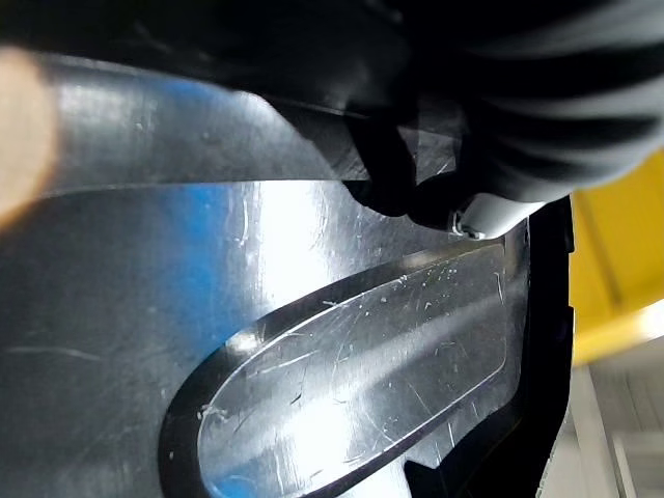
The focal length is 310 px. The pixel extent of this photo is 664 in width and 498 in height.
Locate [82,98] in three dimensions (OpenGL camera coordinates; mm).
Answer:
(-37, 23, -44)

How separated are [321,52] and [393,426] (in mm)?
115

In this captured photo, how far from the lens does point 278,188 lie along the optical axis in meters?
0.069

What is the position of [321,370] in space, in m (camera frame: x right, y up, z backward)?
(-0.006, -0.031, -0.087)

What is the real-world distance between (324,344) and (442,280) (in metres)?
0.057

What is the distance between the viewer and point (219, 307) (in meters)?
0.065

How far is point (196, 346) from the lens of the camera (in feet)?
0.208

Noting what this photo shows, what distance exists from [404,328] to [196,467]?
0.071 m

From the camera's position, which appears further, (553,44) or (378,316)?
(378,316)

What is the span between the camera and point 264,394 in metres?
0.075

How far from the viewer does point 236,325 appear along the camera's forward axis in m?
0.067

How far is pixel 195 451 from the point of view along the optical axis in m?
0.067

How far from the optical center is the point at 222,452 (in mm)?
71

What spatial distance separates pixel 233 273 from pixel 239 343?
16mm

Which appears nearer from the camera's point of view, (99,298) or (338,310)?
(99,298)

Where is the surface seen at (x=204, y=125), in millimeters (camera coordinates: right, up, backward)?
(-24, 23, -55)

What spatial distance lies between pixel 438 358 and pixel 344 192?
8.4cm

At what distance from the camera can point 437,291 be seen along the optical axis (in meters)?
0.119

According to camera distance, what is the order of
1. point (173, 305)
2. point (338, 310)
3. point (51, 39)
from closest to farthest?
point (51, 39) → point (173, 305) → point (338, 310)

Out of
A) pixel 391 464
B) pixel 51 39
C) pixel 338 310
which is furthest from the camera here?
pixel 391 464

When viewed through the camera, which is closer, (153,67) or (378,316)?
(153,67)

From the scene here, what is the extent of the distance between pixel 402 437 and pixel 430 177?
3.64 inches

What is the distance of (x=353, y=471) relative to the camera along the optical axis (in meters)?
0.103
